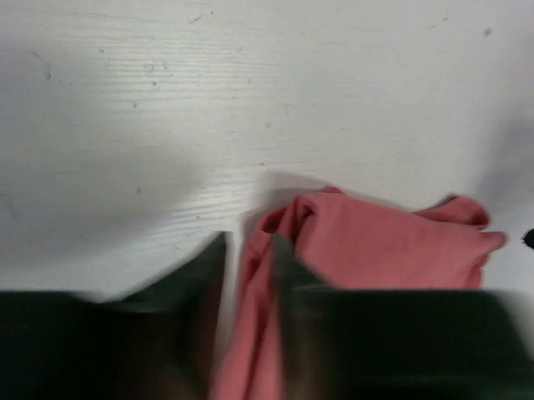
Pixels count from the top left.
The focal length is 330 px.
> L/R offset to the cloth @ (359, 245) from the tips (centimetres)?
Right by 7.4 centimeters
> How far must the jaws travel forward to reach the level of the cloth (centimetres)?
Roughly 4.1 centimeters
